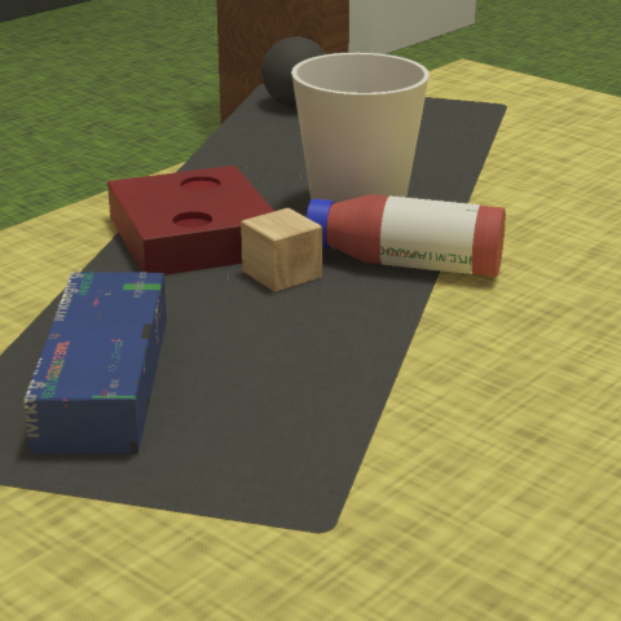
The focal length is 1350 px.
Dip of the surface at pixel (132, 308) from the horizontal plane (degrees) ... 0 degrees
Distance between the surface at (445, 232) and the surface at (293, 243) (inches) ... 4 inches
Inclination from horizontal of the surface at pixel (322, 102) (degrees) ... 82 degrees
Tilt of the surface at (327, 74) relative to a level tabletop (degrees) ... 82 degrees
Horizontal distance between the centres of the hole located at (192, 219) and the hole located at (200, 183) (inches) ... 2 inches
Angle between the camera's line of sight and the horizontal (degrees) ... 27 degrees
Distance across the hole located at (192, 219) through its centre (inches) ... 1 inch
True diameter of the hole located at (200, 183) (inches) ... 1 inch
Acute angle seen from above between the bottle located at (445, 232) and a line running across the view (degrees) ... 14 degrees
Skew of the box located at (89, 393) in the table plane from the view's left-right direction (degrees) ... 90 degrees
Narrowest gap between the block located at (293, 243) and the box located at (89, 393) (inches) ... 3 inches
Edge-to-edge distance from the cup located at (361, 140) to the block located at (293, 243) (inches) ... 2 inches
